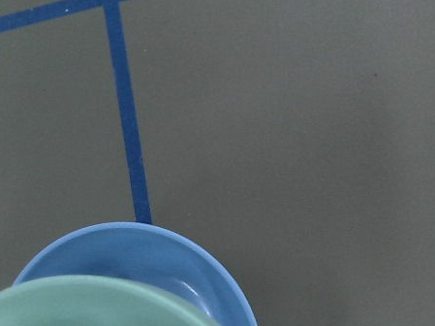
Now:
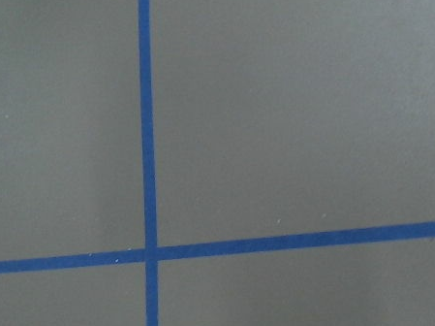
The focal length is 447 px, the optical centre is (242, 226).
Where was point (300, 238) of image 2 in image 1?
out of view
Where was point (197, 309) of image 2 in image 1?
[175, 51]
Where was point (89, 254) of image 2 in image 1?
[31, 9]
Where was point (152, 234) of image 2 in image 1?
out of view
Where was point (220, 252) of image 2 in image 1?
out of view
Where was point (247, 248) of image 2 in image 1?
out of view
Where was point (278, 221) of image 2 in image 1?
out of view
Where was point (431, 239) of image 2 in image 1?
out of view
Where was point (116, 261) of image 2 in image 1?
[67, 11]
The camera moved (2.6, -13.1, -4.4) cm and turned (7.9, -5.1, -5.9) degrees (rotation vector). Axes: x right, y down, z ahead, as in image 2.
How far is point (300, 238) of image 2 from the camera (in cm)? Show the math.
Match in image 1: out of view, so can't triangulate
Estimated depth ≈ 31.8 cm
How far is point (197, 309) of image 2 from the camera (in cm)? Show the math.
Match in image 1: (175, 51)
Lens distortion: small
Without the rotation = (175, 51) rotated by (-7.9, 5.1, 5.9) degrees = (232, 116)
Disparity in y = 116 − 309 = -193 px
Pixels from centre = 116 − 226 = -110 px
Depth = (focal length × move down − pixels from centre × move ahead) ÷ disparity = (447 × (-13.1) − (-110) × (-4.4)) ÷ (-193) = (-5855.7 − 484) ÷ (-193) = -6339.7 ÷ (-193) = 32.8 cm
